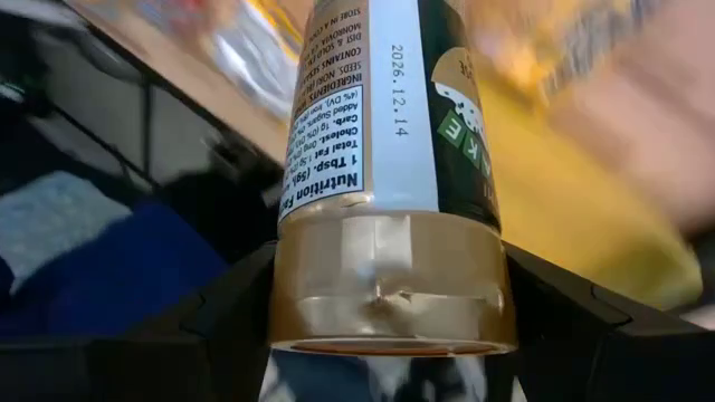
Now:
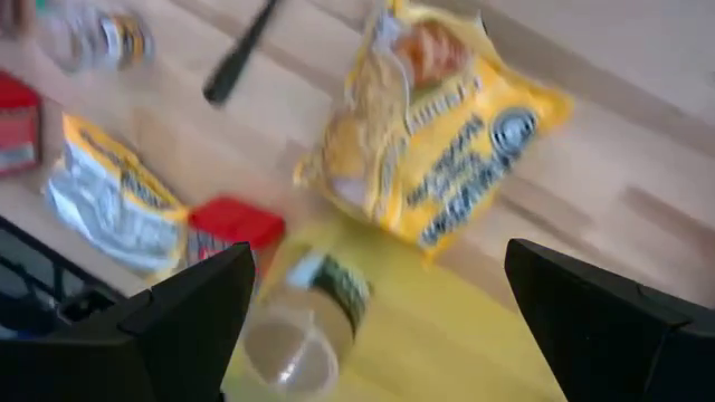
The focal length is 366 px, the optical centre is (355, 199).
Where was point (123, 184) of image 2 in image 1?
[282, 36]
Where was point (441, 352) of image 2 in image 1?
[529, 198]
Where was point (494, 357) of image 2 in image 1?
[575, 204]
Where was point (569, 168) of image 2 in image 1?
[696, 25]
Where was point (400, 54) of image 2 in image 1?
out of view
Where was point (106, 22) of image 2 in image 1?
out of view
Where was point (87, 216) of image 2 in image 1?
[251, 63]
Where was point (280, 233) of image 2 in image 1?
hidden
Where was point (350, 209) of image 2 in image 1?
[484, 58]
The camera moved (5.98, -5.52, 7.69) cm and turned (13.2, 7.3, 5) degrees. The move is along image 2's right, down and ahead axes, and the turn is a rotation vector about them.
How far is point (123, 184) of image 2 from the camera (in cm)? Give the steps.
In image 1: (282, 36)
Lens distortion: small
With the camera's turn undone = (282, 36) rotated by (-13.2, -7.3, -5) degrees = (229, 134)
Parallax in x = 229 − 123 = 106 px
Pixels from centre = 229 − 355 = -126 px
Depth = (focal length × move right − pixels from centre × move ahead) / parallax = (366 × 5.98 − (-126) × 7.69) / 106 = (2188.68 − (-968.94)) / 106 = 3157.62 / 106 = 29.8 cm
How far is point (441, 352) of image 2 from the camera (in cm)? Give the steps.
In image 1: (529, 198)
Lens distortion: small
With the camera's turn undone = (529, 198) rotated by (-13.2, -7.3, -5) degrees = (481, 269)
Parallax in y = 269 − 352 = -83 px
Pixels from centre = 269 − 199 = 70 px
Depth = (focal length × move down − pixels from centre × move ahead) / parallax = (366 × (-5.52) − 70 × 7.69) / (-83) = (-2020.32 − 538.3) / (-83) = -2558.62 / (-83) = 30.8 cm
